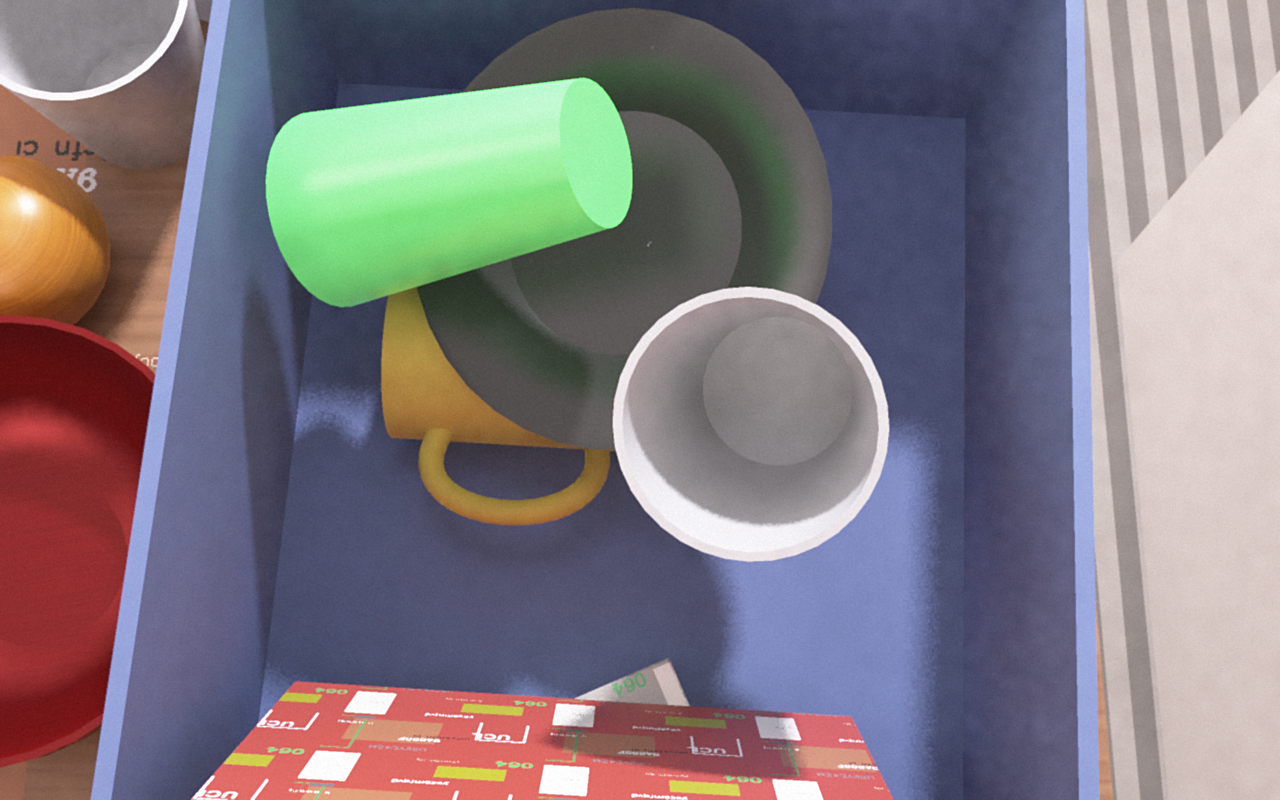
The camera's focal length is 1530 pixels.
In this image, the depth of the point at (1232, 90) is roughly 160.3 cm.
From the lens, the cup @ (443, 185) is about 51.2 cm away.
Measured from the camera, the closer of the point at (1266, 189) and the point at (664, 753) is the point at (664, 753).
In camera coordinates, the point at (888, 53) has a depth of 64.5 cm.
Comparing the point at (33, 303) and the point at (1198, 93), the more distant object is the point at (1198, 93).
The estimated distance from the point at (1266, 189) to the cup @ (443, 185) is 87.5 cm.
The camera is separated from the point at (758, 431) by 54.9 cm.
The point at (33, 303) and the point at (664, 753) are 31.4 cm apart.
